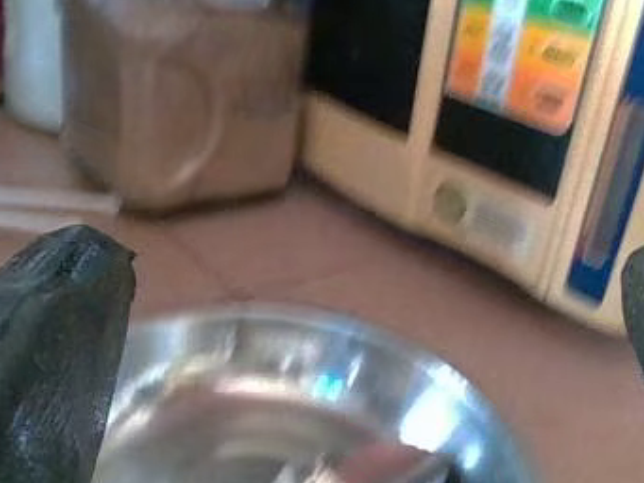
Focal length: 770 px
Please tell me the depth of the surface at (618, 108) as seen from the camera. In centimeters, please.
29.6 cm
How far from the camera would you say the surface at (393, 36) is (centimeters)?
37.6 cm
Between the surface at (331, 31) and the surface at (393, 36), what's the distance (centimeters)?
4.9 cm
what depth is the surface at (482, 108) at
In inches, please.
13.5 in
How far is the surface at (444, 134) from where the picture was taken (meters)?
0.364 m
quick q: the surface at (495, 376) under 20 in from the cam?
yes
